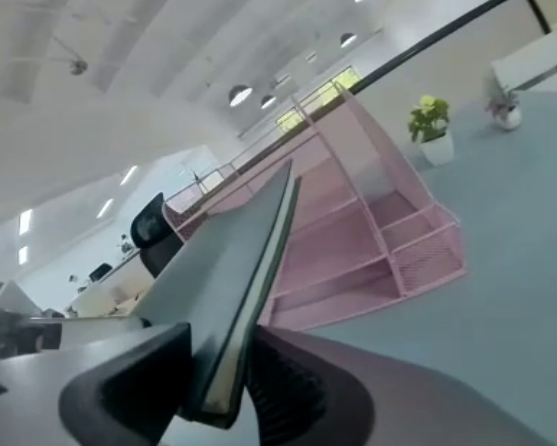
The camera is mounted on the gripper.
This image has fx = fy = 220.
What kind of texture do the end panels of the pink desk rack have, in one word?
Mesh

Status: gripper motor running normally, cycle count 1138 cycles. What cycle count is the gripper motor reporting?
The gripper motor is reporting 1138 cycles.

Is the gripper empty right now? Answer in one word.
No

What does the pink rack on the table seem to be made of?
It seems to be made of painted metal with mesh panels.

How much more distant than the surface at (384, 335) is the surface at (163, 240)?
26.7 inches, approximately.

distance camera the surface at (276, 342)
It's 3.2 inches away.

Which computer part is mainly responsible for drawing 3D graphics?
The graphics card (GPU)

